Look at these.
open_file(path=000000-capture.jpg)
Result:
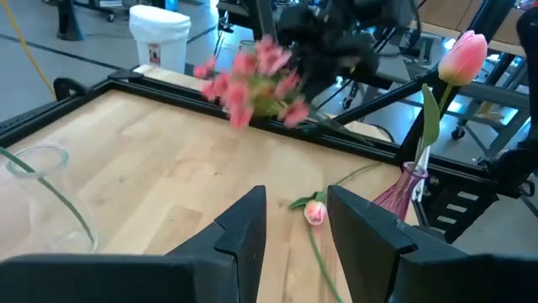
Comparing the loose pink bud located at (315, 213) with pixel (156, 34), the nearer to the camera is the loose pink bud located at (315, 213).
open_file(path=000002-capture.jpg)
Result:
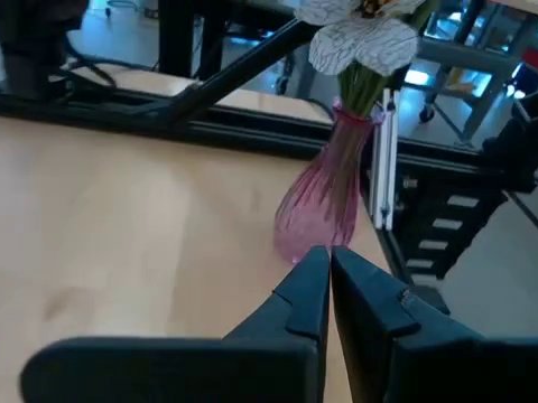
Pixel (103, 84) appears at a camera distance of 45.8 centimetres.
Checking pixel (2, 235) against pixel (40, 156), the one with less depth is pixel (2, 235).
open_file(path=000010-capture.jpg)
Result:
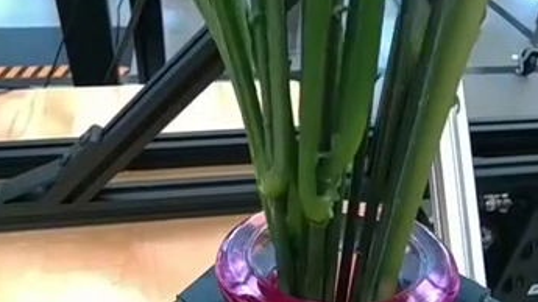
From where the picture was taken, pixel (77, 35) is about 77.5 centimetres away.
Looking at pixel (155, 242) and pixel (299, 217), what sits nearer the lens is pixel (299, 217).
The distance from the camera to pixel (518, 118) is 41.7 centimetres.
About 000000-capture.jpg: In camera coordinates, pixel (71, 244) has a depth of 35.0 centimetres.
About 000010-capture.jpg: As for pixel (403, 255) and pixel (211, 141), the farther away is pixel (211, 141).
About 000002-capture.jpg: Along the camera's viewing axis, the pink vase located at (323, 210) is 28.4 centimetres out.
